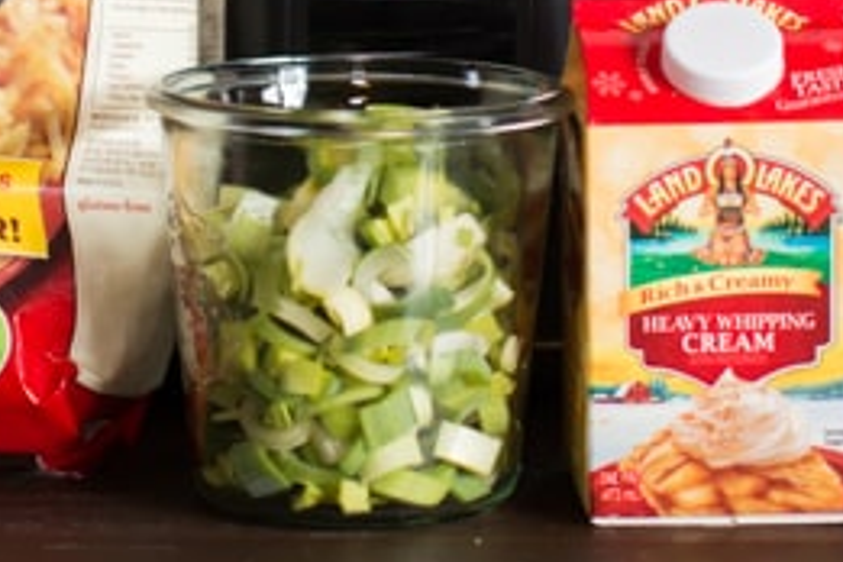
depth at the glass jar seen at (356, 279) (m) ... 0.899
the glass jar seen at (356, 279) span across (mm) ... 91
